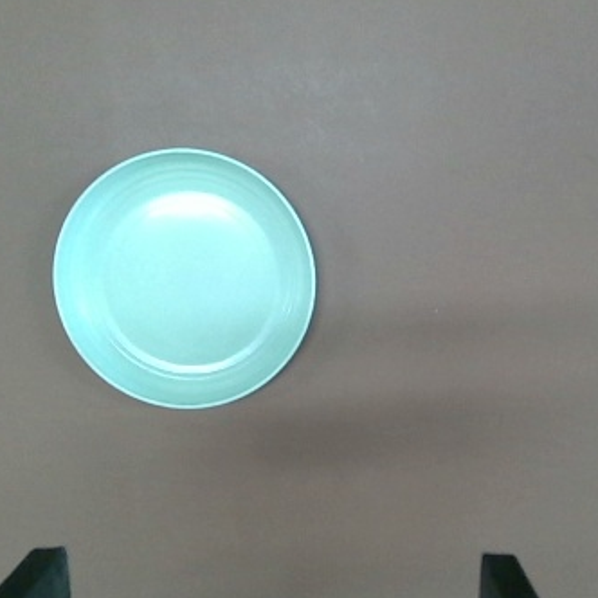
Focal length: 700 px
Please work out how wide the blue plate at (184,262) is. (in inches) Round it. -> Around 8 in.
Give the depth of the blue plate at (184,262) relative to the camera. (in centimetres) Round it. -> Around 54 cm.
